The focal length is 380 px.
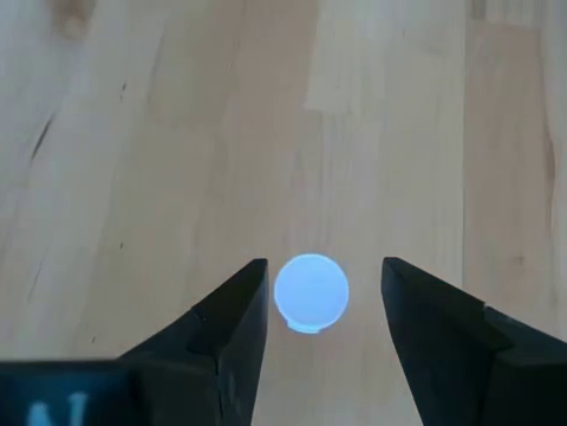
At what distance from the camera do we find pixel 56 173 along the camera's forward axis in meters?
0.21

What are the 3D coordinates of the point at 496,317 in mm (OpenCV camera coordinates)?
(39, 19, 68)

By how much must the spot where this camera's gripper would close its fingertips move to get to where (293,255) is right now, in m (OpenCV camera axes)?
(-0.009, 0.004, 0.088)

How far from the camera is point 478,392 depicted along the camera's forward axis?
0.210 ft

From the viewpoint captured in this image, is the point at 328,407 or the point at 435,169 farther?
the point at 435,169

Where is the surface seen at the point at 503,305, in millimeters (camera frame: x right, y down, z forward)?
(110, 46, 186)

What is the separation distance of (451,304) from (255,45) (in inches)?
8.18

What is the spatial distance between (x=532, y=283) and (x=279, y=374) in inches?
5.32

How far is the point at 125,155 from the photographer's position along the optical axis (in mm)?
216

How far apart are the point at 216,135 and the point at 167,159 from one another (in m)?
0.03

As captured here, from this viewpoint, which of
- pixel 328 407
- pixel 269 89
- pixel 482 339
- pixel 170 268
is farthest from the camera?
pixel 269 89

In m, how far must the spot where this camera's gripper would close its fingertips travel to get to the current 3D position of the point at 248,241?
0.10

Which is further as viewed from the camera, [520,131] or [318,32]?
[318,32]

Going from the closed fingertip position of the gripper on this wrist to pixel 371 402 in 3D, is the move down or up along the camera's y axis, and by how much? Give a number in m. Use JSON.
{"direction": "down", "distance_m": 0.071}

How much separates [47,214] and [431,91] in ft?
0.75

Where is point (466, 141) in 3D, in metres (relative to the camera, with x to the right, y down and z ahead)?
(0.104, -0.041, 0.211)

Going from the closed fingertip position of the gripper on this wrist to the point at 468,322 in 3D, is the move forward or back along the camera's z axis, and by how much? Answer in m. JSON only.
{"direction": "back", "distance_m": 0.042}

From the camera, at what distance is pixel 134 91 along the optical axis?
22.8cm

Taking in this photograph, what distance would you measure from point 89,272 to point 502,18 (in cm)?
28.8

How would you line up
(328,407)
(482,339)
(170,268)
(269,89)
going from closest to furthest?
(482,339) < (328,407) < (170,268) < (269,89)

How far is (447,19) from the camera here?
0.774 ft

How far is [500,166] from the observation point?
0.678 feet

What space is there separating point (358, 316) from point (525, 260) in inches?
3.62

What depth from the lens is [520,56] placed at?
0.23m

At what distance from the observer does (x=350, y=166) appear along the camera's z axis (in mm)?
210

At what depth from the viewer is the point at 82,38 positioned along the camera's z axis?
0.24 metres
